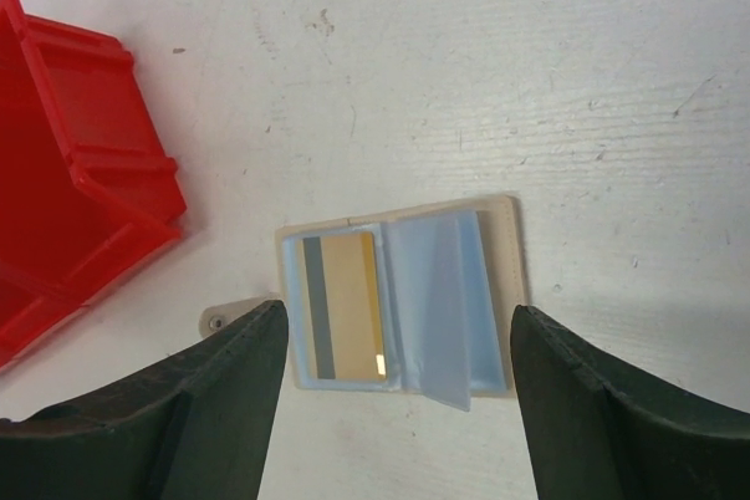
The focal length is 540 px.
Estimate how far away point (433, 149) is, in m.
0.292
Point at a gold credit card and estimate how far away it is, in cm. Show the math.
Location: (336, 255)
Edge pixels: (334, 235), (348, 380)
Size in the image = √((348 − 334)² + (380 − 235)²) = 146 px
Real size ≈ 8.6 cm
Depth = focal length × real size ÷ size in the image = 540 × 8.6 ÷ 146 = 31.8 cm
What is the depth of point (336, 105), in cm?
31.9
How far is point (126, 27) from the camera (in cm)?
40.1
